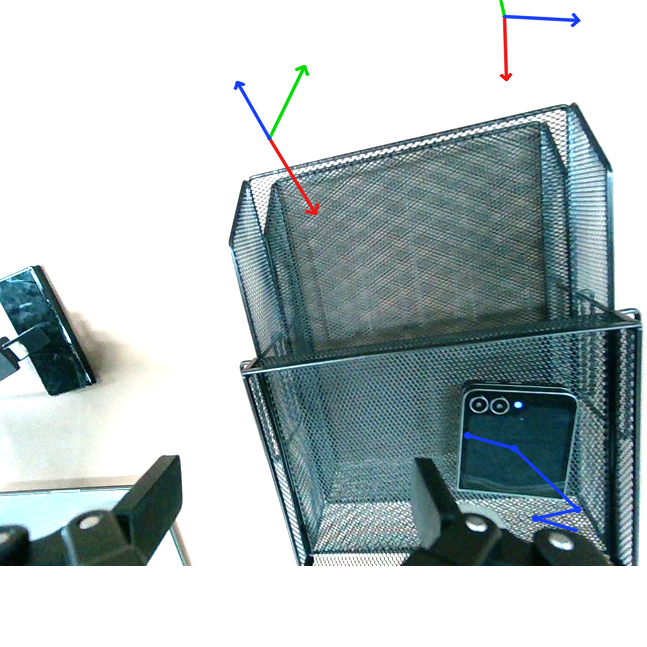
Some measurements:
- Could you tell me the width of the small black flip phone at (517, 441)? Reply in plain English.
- Around 0.070 m, I'd say.
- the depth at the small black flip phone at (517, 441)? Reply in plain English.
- 0.263 m or so.
